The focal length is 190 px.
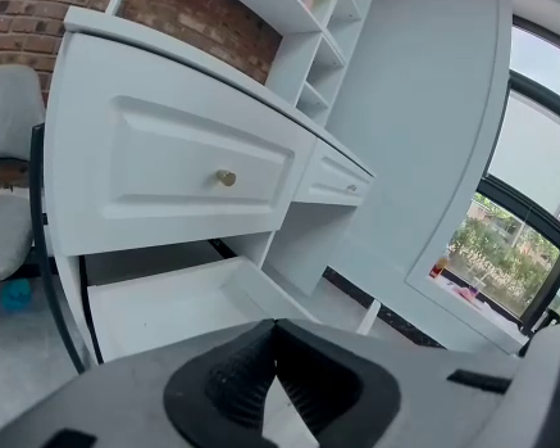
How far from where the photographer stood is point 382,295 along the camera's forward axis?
3.702ft

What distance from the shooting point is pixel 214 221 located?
0.285 meters

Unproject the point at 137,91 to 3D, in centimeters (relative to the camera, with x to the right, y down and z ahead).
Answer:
(-12.9, -12.3, 13.2)

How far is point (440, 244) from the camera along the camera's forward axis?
926 millimetres

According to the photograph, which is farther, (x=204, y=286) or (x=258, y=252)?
(x=258, y=252)

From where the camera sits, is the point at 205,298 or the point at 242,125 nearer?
the point at 242,125

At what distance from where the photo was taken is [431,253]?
958mm

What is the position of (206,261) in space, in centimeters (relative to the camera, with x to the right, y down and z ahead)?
(-20.8, 10.6, 52.5)

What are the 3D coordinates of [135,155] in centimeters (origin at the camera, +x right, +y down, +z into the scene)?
(-14.6, -7.0, 16.2)

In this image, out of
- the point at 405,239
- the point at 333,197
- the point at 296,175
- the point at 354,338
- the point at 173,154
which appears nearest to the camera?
the point at 354,338

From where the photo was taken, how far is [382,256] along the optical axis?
1.116 m

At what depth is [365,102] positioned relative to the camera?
1048mm

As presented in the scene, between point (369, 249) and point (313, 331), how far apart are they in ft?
3.951

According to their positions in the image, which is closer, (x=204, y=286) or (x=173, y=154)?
(x=173, y=154)

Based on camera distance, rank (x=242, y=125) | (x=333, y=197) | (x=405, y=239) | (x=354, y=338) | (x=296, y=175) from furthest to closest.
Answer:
(x=405, y=239) → (x=333, y=197) → (x=296, y=175) → (x=242, y=125) → (x=354, y=338)

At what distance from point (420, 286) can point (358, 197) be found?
0.740m

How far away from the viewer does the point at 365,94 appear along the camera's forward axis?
1.038 meters

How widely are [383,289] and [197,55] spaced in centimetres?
135.5

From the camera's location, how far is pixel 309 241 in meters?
1.056

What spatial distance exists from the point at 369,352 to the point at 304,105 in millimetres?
1201

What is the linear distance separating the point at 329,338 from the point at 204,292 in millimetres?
399

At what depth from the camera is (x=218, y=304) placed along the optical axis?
411 millimetres

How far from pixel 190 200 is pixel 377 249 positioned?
1161 mm
